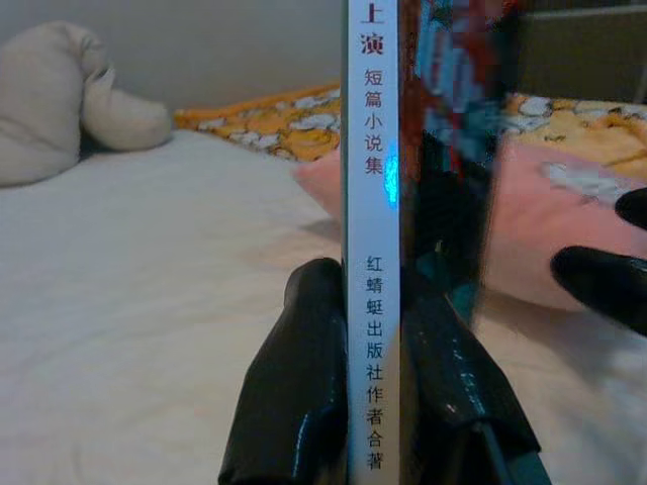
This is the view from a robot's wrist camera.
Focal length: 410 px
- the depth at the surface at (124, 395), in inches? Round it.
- The camera is 14 in from the surface at (124, 395).
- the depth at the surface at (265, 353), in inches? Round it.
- The camera is 3 in from the surface at (265, 353).
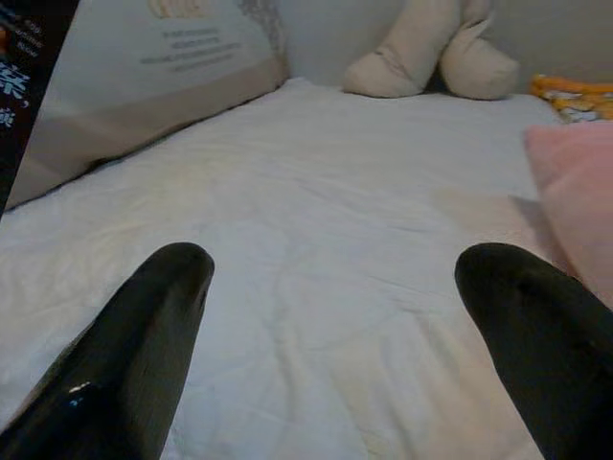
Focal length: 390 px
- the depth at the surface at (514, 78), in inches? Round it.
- The camera is 40 in from the surface at (514, 78).
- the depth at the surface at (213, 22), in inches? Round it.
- The camera is 35 in from the surface at (213, 22).
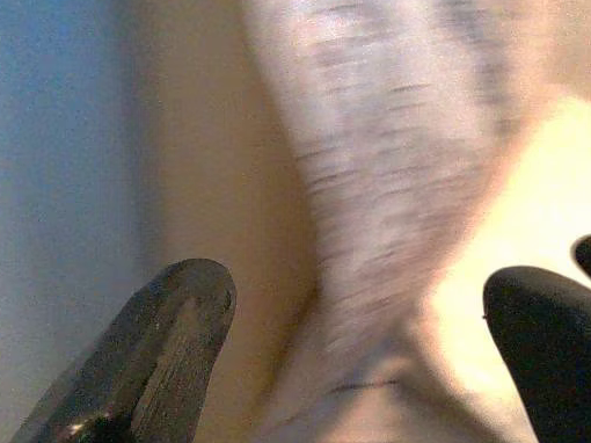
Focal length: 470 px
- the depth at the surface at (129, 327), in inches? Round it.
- The camera is 3 in from the surface at (129, 327).
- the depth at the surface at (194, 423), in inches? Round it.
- The camera is 3 in from the surface at (194, 423).
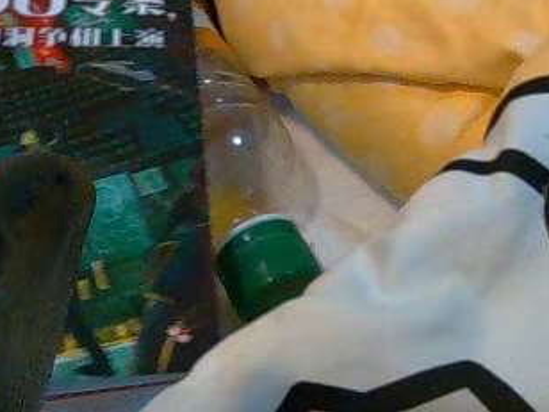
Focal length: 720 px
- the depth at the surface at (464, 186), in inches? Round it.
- The camera is 7 in from the surface at (464, 186).
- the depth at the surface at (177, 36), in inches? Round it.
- The camera is 10 in from the surface at (177, 36).
